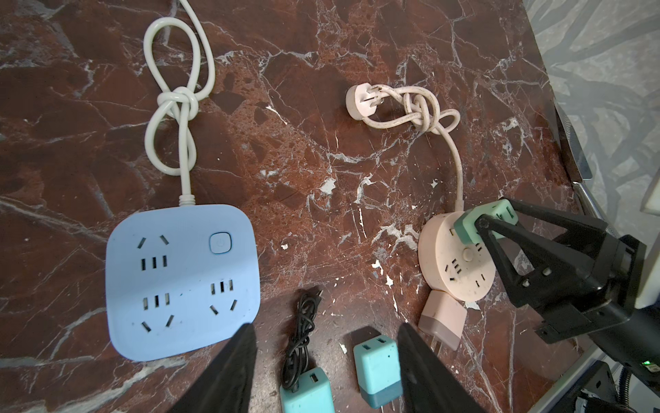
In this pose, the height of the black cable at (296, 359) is 0.031 meters.
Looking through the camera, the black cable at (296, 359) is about 0.193 meters away.
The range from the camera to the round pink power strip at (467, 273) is 0.274 meters.
